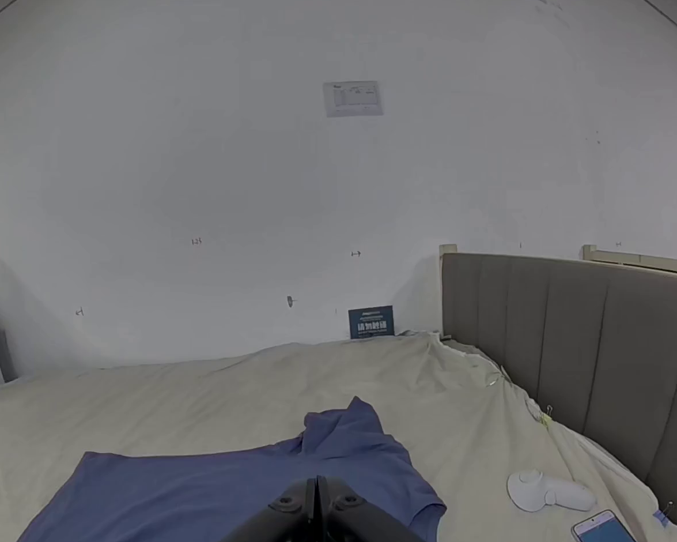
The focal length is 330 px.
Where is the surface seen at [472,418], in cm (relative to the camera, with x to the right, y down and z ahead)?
(26.1, 26.9, 54.5)

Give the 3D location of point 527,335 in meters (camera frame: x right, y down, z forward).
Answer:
(0.412, 0.123, 0.629)

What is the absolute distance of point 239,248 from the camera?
1229 millimetres

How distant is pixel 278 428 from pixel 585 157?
184.2cm

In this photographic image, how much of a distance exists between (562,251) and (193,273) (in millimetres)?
1648

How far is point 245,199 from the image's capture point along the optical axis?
4.012 feet

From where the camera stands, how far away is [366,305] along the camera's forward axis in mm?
1281

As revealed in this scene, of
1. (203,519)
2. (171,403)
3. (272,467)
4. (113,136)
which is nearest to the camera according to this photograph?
(203,519)

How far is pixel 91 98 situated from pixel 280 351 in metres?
1.466

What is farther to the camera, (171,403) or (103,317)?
(103,317)

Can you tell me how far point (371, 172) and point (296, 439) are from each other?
102.4 cm

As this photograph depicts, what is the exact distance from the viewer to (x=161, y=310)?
1206 millimetres

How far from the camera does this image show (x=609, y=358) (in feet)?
1.256

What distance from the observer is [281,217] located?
1239mm

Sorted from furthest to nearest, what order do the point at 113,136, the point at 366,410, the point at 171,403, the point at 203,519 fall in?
the point at 113,136
the point at 171,403
the point at 366,410
the point at 203,519

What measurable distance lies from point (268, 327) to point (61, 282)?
3.334 ft

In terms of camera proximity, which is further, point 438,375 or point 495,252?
point 495,252

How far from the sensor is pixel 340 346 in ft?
3.713

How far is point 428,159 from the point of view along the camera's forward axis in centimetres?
127.7

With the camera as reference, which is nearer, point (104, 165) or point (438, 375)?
point (438, 375)

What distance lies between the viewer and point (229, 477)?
44.3 cm

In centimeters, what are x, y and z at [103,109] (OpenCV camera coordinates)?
(-102.1, -79.2, 113.6)

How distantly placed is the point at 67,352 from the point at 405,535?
1726 millimetres
